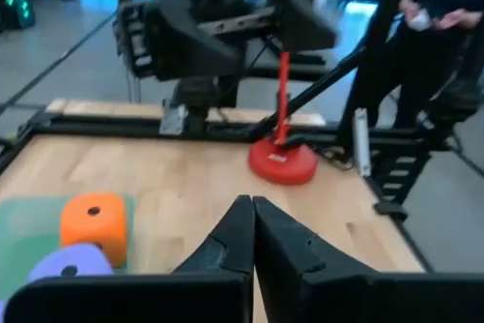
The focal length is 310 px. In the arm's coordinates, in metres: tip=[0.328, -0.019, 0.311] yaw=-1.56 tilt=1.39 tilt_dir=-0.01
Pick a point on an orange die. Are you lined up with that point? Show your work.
Orange die: pixel (92, 220)
Going straight down, the gripper lands: below the picture
Gap right in the picture ≈ -0.159 m
Gap up in the picture ≈ 0.215 m
Picture right, in the arm's axes = (cos(yaw), sin(yaw)) = (cos(-1.56), sin(-1.56)) = (0.011, -1.000)
Picture up, in the arm's axes = (-sin(yaw), cos(yaw)) = (1.000, 0.011)
Move = gap right × picture right + gap up × picture up = -0.159 × (0.011, -1.000) + 0.215 × (1.000, 0.011) = (0.213, 0.161) m
Target = tip + move = (0.328, -0.019) + (0.213, 0.161) = (0.541, 0.142) m
Length of the move = √(0.213² + 0.161²) = 0.267 m
Lined up (within 0.02 m)? 0.267 ≥ 0.02, so no
